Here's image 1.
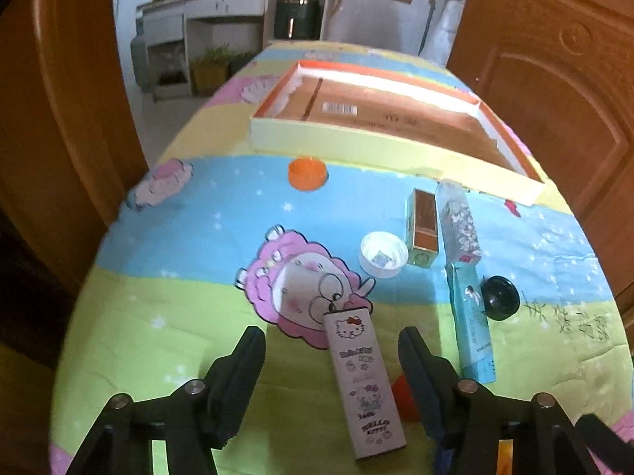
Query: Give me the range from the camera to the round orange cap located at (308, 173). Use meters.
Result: 0.20 m
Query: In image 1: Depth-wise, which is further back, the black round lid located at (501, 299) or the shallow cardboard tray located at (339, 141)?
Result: the shallow cardboard tray
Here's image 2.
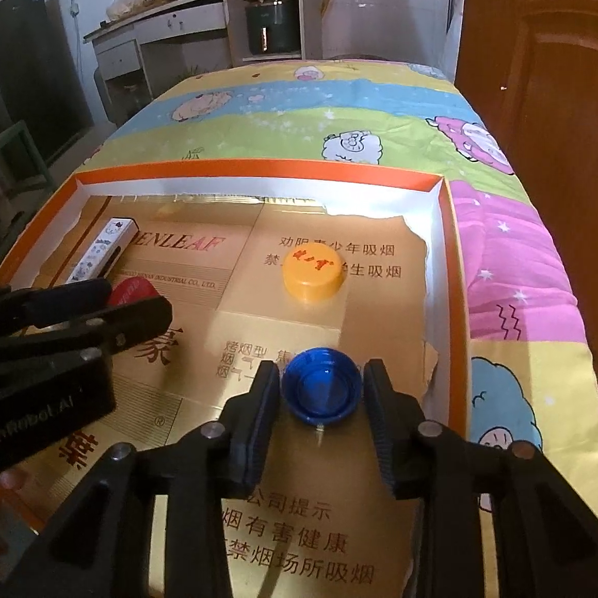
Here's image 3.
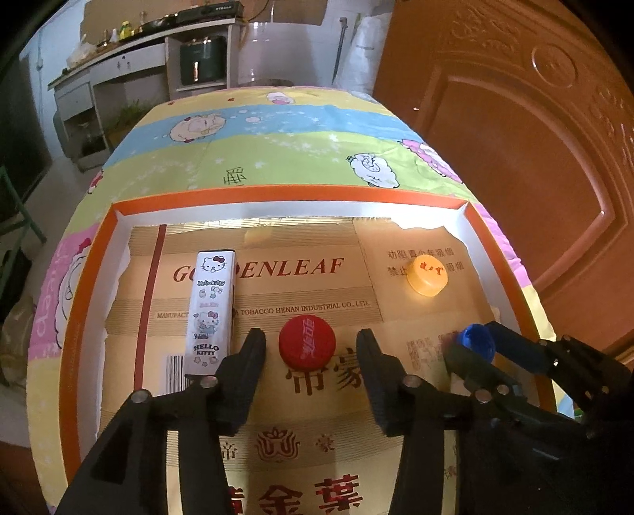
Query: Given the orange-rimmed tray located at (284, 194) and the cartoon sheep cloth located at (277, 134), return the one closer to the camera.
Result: the orange-rimmed tray
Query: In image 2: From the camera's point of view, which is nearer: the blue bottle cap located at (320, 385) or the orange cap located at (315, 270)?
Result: the blue bottle cap
